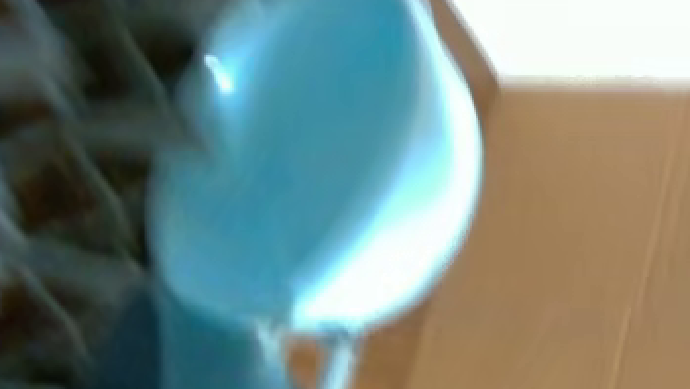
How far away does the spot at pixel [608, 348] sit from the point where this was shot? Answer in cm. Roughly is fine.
45cm

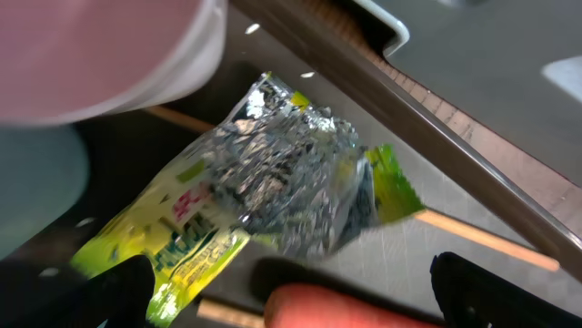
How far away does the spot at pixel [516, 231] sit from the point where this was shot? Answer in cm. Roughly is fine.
17cm

